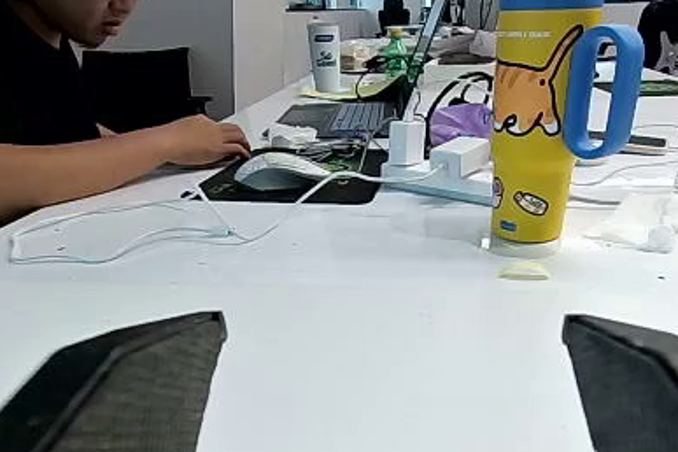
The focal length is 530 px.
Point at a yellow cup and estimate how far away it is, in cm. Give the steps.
Location: (549, 34)
Opposite edges: (495, 114), (632, 119)
Apparent size = √((632 - 495)² + (119 - 114)²) = 137 px
True size ≈ 11.1 cm
Depth = focal length · true size / apparent size = 530 · 11.1 / 137 = 42.9 cm
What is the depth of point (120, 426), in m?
0.066
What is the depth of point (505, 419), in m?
0.281
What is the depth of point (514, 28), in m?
0.431
